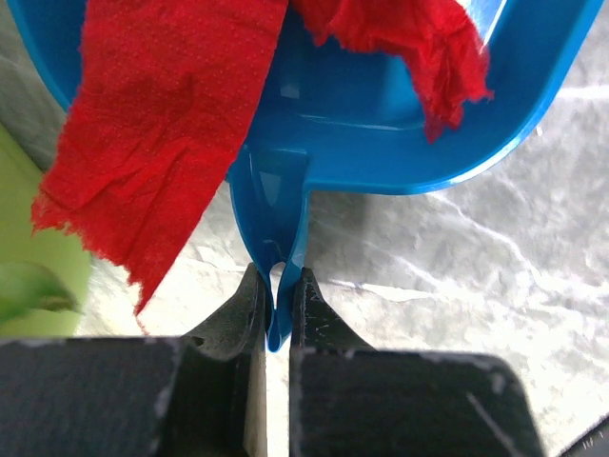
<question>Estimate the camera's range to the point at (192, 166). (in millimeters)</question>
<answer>92 millimeters</answer>
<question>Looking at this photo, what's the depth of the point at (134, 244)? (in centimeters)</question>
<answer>9.3 centimeters</answer>
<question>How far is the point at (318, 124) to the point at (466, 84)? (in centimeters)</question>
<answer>4.0 centimeters</answer>
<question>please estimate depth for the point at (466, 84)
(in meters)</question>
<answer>0.082 meters</answer>
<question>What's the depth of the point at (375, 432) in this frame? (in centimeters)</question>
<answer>2.8 centimeters</answer>
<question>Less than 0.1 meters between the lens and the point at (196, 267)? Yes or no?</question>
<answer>no</answer>
